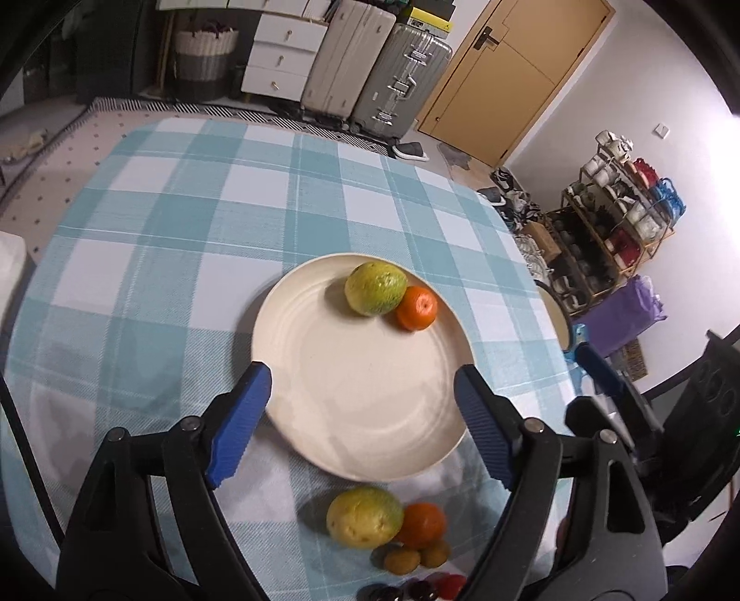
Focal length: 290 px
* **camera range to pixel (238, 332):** 20.7cm
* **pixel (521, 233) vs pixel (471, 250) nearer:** Pixel (471, 250)
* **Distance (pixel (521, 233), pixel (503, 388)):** 144.0cm
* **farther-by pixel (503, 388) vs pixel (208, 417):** 20.7cm
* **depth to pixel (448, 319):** 27.4cm
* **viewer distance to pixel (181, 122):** 31.8cm
